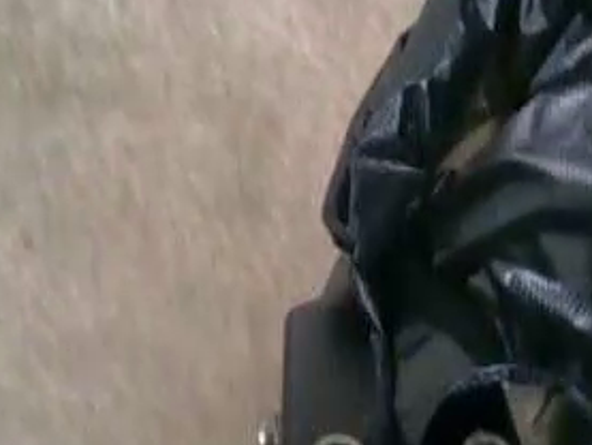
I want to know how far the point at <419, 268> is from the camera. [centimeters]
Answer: 12.7 cm.
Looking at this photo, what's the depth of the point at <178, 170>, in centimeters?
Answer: 40.8 cm.
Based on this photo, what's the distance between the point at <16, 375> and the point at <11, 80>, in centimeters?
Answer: 14.2 cm.
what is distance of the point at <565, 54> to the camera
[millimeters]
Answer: 119 mm.
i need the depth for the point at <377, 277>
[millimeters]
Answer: 126 mm.
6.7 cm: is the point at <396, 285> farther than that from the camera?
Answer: Yes.
